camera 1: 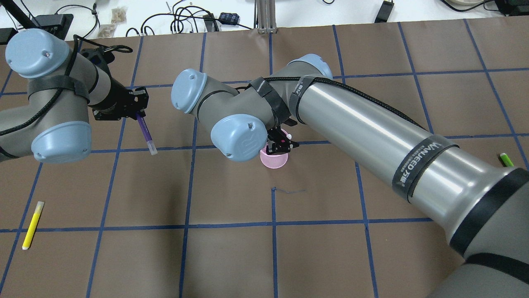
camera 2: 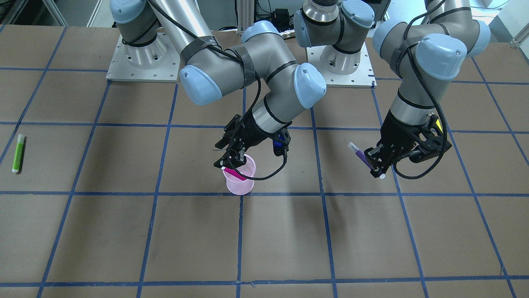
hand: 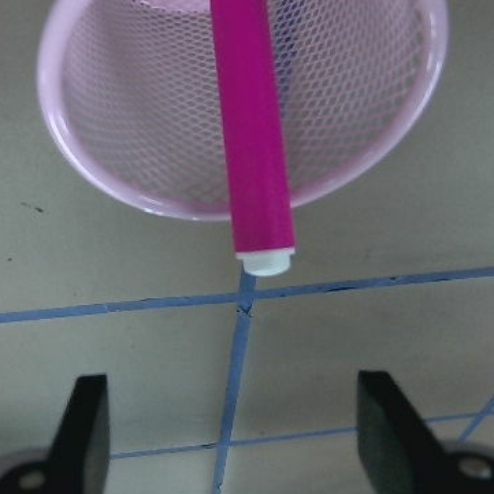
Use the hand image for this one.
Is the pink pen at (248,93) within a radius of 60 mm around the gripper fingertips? nope
